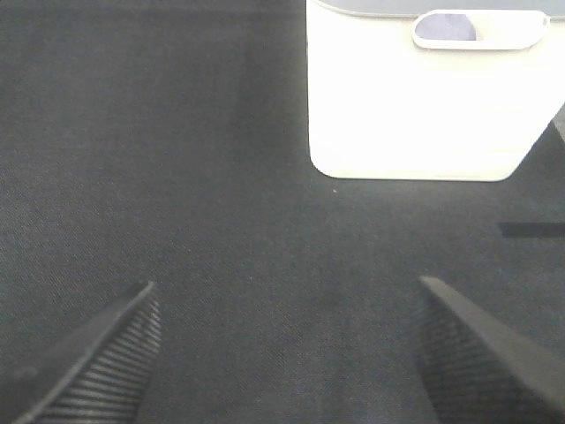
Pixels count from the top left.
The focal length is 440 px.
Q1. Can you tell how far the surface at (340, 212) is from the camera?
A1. 0.443 m.

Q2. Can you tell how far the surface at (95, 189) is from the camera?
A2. 0.463 m.

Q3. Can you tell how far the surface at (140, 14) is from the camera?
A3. 0.673 m.

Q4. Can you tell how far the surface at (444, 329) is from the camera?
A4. 0.101 m.

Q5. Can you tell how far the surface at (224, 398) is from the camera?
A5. 0.335 m.

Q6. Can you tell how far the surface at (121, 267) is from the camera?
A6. 0.405 m.

